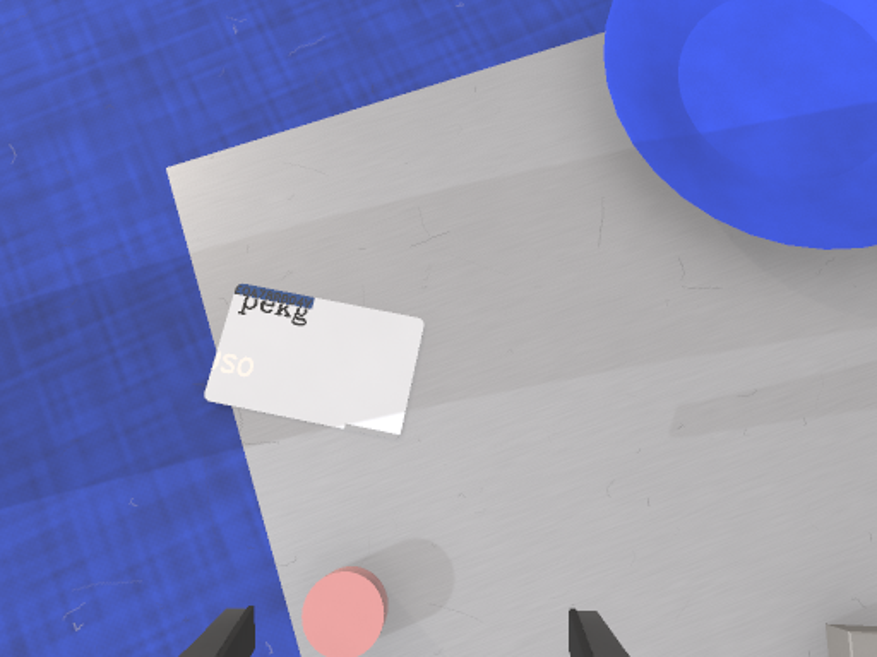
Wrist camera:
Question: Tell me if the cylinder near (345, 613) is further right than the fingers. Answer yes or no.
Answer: no

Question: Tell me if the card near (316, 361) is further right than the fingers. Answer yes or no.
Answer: no

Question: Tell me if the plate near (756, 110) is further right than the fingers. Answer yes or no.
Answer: yes

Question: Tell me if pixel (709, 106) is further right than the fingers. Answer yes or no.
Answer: yes

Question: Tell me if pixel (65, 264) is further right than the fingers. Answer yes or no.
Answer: no

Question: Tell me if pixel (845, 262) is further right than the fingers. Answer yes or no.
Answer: yes

